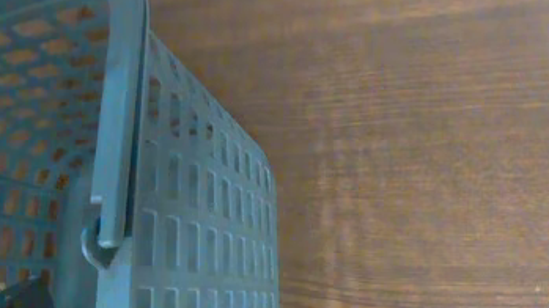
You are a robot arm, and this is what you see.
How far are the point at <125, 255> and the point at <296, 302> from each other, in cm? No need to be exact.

28 cm.

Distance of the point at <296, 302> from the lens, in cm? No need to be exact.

46 cm.

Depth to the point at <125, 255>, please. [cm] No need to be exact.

21 cm.

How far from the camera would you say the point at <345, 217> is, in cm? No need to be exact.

46 cm.

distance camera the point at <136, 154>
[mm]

223 mm.

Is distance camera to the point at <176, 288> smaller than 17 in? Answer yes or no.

Yes.

